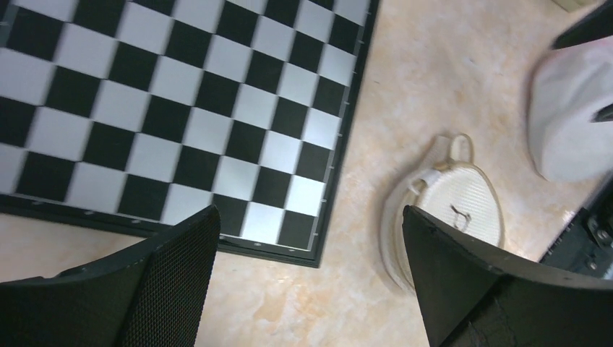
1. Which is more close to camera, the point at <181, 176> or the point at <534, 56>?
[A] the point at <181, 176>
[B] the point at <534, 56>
[A] the point at <181, 176>
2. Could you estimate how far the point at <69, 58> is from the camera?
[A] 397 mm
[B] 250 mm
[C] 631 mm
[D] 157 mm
[B] 250 mm
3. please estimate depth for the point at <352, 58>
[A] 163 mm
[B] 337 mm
[B] 337 mm
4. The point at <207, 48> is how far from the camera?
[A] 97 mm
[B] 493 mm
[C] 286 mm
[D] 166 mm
[C] 286 mm
